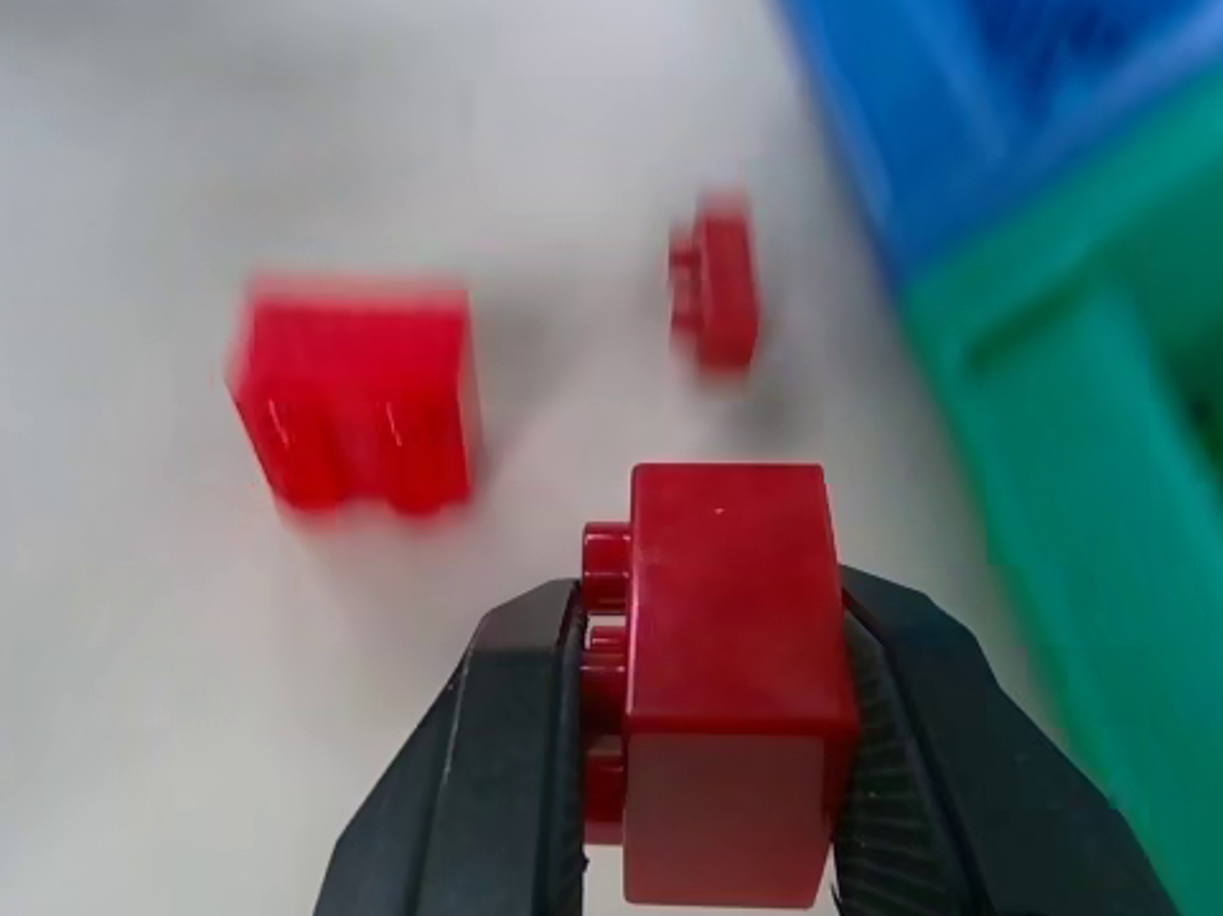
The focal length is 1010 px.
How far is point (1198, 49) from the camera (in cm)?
12.8
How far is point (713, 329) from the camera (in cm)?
18.3
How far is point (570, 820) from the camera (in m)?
0.066
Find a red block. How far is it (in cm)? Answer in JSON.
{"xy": [725, 678], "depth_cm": 7.8}
